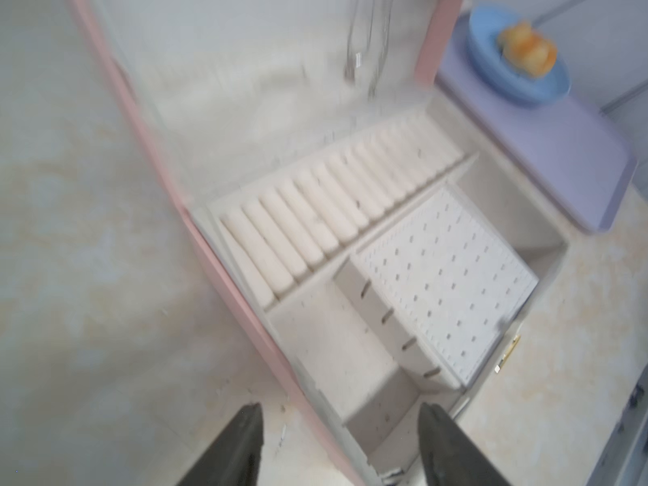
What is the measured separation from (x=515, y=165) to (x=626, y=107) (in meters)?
0.304

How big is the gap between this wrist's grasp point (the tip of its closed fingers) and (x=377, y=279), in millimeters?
91

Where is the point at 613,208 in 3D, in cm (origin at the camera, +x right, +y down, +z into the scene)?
(41.5, -4.7, 37.9)

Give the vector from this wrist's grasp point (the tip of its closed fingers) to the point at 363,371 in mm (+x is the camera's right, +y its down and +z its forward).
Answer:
(28, 39, 113)

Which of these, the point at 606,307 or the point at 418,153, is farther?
the point at 606,307

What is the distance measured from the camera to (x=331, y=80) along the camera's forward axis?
193 mm

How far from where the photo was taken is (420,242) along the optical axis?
0.618 feet

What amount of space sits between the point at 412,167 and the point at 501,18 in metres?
0.456

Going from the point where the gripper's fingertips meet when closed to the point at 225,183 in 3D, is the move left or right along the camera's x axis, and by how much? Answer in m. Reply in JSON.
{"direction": "left", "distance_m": 0.059}

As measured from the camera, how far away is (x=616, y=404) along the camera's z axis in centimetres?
26.3

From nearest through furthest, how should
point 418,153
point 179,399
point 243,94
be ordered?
point 243,94 → point 179,399 → point 418,153

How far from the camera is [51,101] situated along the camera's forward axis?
224 mm

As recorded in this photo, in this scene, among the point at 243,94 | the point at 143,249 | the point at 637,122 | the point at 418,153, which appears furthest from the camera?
the point at 637,122

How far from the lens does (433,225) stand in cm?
19.7

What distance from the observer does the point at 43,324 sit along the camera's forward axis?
16.8cm

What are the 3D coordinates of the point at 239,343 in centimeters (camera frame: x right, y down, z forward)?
(-6.0, 6.7, 19.2)

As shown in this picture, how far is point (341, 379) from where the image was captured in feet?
0.655

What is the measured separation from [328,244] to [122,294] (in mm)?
143

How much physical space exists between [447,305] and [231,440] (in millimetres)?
147

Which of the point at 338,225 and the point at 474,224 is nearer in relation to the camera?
the point at 338,225

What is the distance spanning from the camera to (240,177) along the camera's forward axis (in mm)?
166

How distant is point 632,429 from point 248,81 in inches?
17.58

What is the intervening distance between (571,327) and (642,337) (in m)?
0.120

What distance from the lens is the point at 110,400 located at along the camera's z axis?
0.162 metres

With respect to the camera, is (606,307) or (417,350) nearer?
(417,350)

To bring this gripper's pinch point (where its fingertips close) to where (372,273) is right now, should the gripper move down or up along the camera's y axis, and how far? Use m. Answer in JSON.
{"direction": "up", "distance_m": 0.036}

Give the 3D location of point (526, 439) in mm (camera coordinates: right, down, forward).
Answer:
(175, 159, 222)
